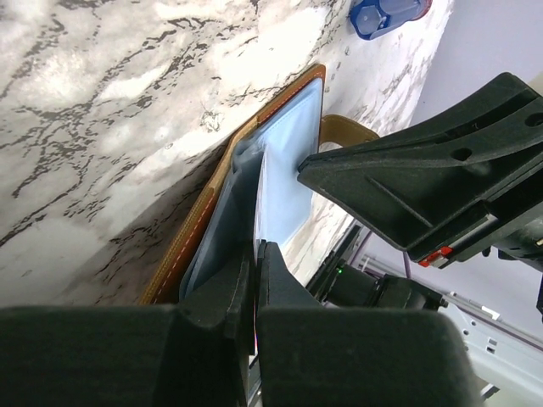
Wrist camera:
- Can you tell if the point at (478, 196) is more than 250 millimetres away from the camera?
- No.
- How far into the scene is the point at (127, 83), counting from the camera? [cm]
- 8.5 centimetres.
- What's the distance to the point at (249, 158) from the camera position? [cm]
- 14.0 centimetres.
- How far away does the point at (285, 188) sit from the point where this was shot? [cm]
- 18.4 centimetres.
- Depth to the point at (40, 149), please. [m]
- 0.073 metres.
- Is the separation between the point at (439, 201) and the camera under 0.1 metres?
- No.
